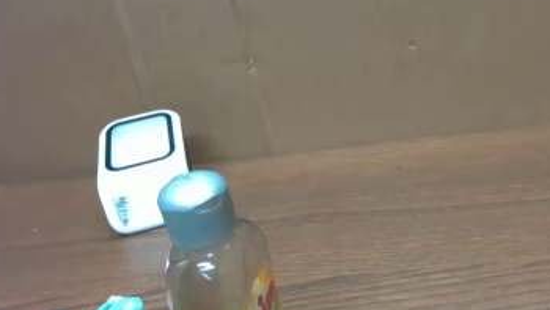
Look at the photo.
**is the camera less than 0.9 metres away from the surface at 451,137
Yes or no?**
Yes.

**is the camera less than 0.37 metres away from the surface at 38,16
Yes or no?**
No.

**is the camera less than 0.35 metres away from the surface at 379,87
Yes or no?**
No.

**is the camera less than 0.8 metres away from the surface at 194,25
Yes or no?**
Yes.

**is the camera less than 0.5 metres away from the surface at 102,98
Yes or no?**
No.

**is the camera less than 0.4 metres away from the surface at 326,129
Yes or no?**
No.

